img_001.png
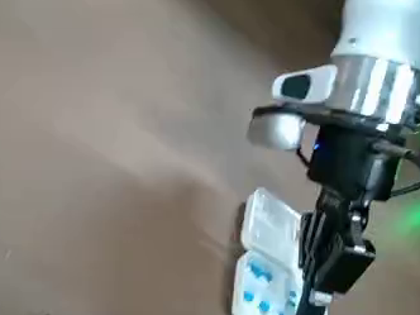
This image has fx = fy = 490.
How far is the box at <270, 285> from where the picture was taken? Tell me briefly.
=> About 44.1 cm.
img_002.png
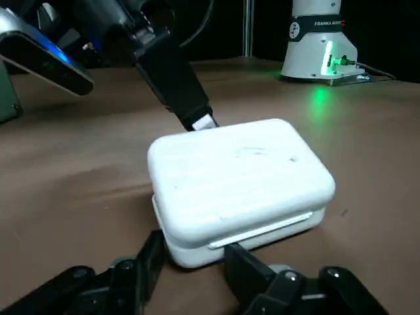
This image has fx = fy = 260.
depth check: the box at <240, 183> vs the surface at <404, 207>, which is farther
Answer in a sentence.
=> The more distant is the surface at <404, 207>.
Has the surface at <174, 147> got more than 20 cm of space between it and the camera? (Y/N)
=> N.
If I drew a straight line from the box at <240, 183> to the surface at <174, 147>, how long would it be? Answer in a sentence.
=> My estimate is 4.7 cm.
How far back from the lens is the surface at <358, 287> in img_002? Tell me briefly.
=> Close to 9.3 cm.
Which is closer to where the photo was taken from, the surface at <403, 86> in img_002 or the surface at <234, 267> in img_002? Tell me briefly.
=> Going with the surface at <234, 267> in img_002.
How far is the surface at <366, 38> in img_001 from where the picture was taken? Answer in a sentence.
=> The depth is 36.3 cm.
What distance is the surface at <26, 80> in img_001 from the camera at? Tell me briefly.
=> Roughly 40.4 cm from the viewpoint.
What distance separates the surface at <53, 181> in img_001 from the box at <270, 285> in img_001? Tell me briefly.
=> Somewhere around 21.0 cm.
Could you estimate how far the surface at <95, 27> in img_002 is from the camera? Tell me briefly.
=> Roughly 17.0 cm from the viewpoint.
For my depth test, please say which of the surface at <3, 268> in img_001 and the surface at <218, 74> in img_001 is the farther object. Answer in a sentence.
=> I'd go with the surface at <218, 74> in img_001.
